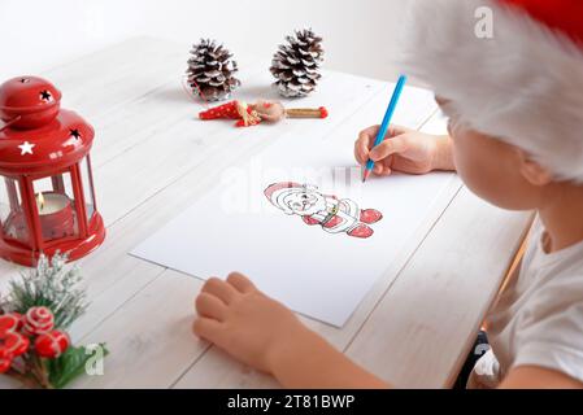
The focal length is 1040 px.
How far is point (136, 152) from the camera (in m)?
1.315
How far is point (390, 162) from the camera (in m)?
1.281
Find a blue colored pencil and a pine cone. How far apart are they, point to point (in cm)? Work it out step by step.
Blue colored pencil: at (386, 122), depth: about 127.8 cm
Pine cone: at (297, 64), depth: about 147.4 cm
Difference across the image: about 14.6 cm
Depth difference = 147.4 - 127.8 = 19.6 cm
Straight-line distance = sqrt(difference across the image^2 + depth difference^2) = sqrt(14.6^2 + 19.6^2) = 24.4 cm
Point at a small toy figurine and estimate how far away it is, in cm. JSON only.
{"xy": [260, 113], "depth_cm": 140.1}
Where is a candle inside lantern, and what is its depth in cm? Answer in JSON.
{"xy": [55, 215], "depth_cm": 112.5}
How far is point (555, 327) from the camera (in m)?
0.989
